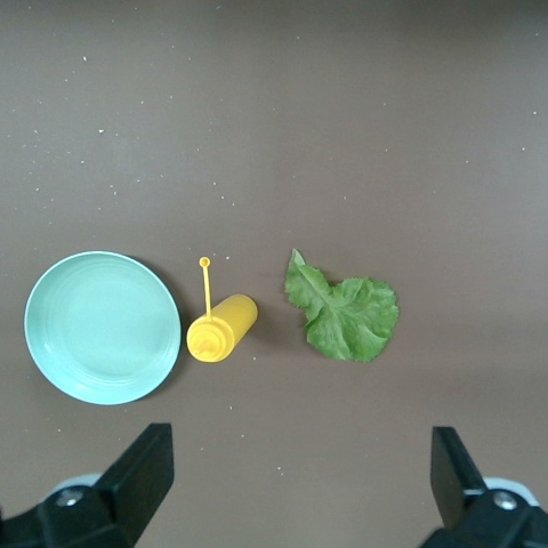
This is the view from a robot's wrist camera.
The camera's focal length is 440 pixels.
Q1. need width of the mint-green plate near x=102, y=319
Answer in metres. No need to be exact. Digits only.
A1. 0.20

